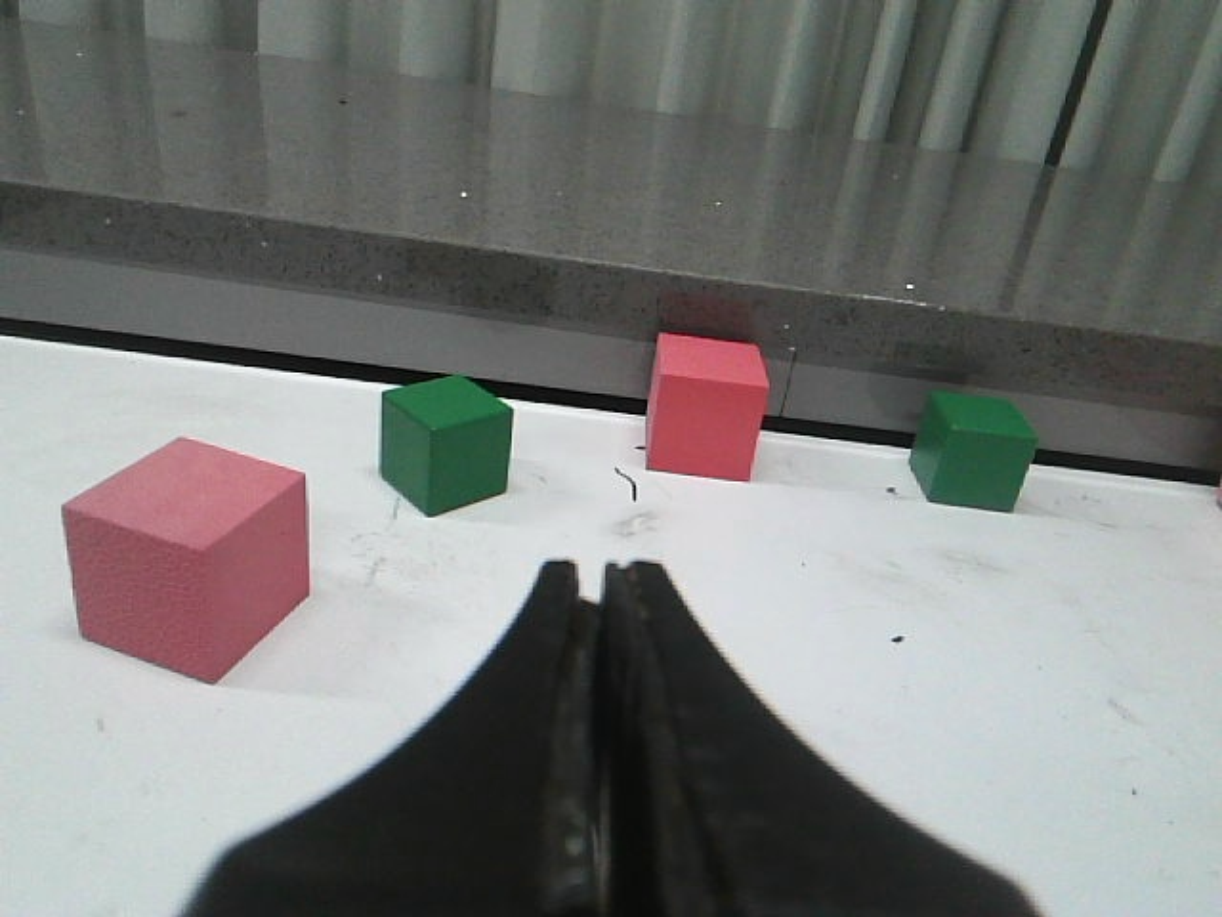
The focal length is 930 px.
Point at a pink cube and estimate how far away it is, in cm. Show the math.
Position in the image: (191, 554)
Opposite edges: (64, 519), (309, 593)
Span in the image = sqrt((309 - 64)**2 + (593 - 519)**2) = 256 px
Physical span ~ 9.5 cm
Depth = focal length * physical span / span in the image = 930 * 9.5 / 256 = 34.5 cm
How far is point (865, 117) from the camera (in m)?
1.121
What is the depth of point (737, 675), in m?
0.091
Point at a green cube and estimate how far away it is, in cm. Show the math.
Position in the image: (445, 442)
Opposite edges: (446, 377), (446, 511)
Span in the image = 511 - 377 = 134 px
Physical span ~ 6.9 cm
Depth = focal length * physical span / span in the image = 930 * 6.9 / 134 = 47.9 cm
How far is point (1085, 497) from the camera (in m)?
0.561
